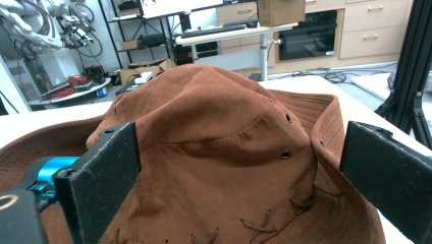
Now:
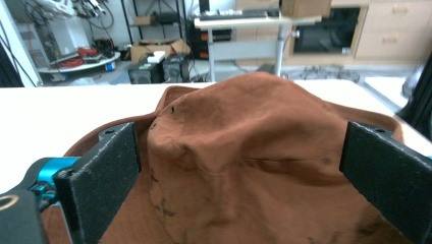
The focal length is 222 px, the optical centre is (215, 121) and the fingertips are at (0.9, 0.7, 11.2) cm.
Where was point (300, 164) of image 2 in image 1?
[220, 142]
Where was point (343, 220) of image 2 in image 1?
[275, 197]
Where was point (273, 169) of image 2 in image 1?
[200, 153]
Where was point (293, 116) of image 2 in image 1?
[204, 94]
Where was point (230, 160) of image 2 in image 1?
[148, 145]
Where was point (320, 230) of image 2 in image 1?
[252, 210]
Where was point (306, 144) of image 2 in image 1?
[222, 122]
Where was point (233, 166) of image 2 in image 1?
[155, 153]
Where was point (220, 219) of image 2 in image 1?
[144, 208]
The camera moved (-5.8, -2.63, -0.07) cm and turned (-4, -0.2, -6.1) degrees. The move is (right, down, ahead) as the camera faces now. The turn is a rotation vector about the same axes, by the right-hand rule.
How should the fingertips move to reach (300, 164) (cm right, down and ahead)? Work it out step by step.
Same point in image 1: (220, 142)
Lens distortion: small
Corrected for the turn = (220, 142) rotated by (4, 0.2, 6.1) degrees = (219, 127)
Disparity in x = 219 - 300 = -81 px
Pixels from centre = 219 - 215 = 4 px
Depth = (focal length · move right - pixels from centre · move ahead) / disparity = (222 · (-5.8) - 4 · (-0.07)) / (-81) = (-1287.6 - (-0.28)) / (-81) = -1287.32 / (-81) = 15.9 cm
Right of the camera = (x - centre x) · depth / focal length = (300 - 215) · 15.9 / 222 = 6.1 cm
Down from the camera = (y - centre y) · depth / focal length = (164 - 121) · 15.9 / 222 = 3.1 cm
From the fingertips = (right, down, depth) - fingertips = (6.1, 3.1, 15.9) - (0.9, 0.7, 11.2) = (5.2, 2.4, 4.7) cm
Between the fingers? no
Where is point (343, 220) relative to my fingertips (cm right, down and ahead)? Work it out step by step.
Same point in image 1: (275, 197)
Lens distortion: small
Corrected for the turn = (275, 197) rotated by (4, 0.2, 6.1) degrees = (267, 186)
Disparity in x = 267 - 343 = -76 px
Pixels from centre = 267 - 215 = 52 px
Depth = (focal length · move right - pixels from centre · move ahead) / disparity = (222 · (-5.8) - 52 · (-0.07)) / (-76) = (-1287.6 - (-3.64)) / (-76) = -1283.96 / (-76) = 16.9 cm
Right of the camera = (x - centre x) · depth / focal length = (343 - 215) · 16.9 / 222 = 9.7 cm
Down from the camera = (y - centre y) · depth / focal length = (220 - 121) · 16.9 / 222 = 7.5 cm
From the fingertips = (right, down, depth) - fingertips = (9.7, 7.5, 16.9) - (0.9, 0.7, 11.2) = (8.8, 6.8, 5.7) cm
Between the fingers? no
